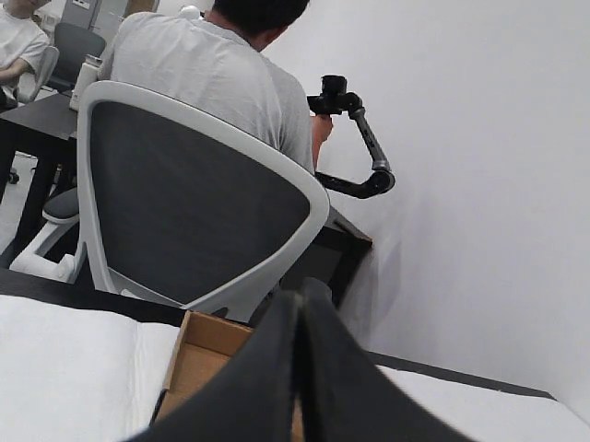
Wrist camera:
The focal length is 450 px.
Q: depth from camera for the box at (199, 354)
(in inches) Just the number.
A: 21.0
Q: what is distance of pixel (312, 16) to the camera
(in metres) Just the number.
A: 2.932
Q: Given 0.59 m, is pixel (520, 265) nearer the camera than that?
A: no
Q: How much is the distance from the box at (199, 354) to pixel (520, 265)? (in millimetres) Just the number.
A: 801
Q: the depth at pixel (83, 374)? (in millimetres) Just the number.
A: 433
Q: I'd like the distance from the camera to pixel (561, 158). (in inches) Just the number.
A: 40.1
